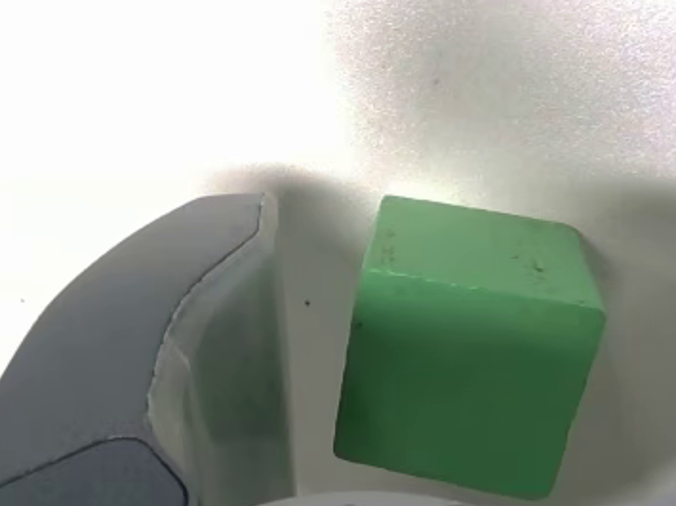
Operator: need distance the green cube at <465, 354> to the spot at <543, 293>
[centimetres] Return JSON.
Robot: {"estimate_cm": 1.6}
Operator: the depth at the spot at <636, 214>, in centimetres? Return JSON.
Robot: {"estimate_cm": 15.3}
Operator: From the camera, how far is the green cube at <465, 354>, in centimetres? Return JSON.
Robot: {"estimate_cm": 12.6}
Operator: Are the camera and the spot at <543, 293> separated by more than 16 centimeters? Return JSON.
Robot: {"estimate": false}
Operator: Can you estimate how far the spot at <153, 200> is from the spot at <309, 381>, in centimetres? Return JSON.
Robot: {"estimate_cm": 5.7}
Operator: From this vantage point, how far off is the spot at <19, 10>, in centimetres? Return JSON.
Robot: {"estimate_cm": 15.6}
Operator: The spot at <537, 337>: less than 29 centimeters from camera? Return JSON.
Robot: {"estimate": true}
